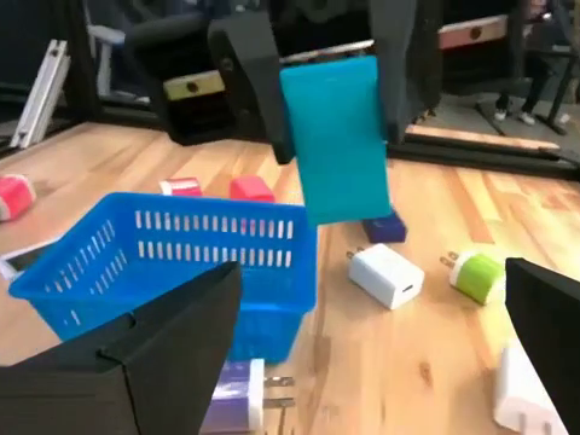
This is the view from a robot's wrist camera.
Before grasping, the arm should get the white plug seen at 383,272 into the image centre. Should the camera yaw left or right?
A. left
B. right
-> B
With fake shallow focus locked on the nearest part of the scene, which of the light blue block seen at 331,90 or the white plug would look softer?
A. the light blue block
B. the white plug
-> B
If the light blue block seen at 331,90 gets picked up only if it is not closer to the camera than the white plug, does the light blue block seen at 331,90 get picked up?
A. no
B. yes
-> A
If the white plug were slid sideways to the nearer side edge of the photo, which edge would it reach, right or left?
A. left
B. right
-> B
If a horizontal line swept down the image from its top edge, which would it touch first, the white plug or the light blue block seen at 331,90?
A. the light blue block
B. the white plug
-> A
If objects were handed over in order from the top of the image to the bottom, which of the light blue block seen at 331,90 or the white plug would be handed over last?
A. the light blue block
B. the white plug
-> B
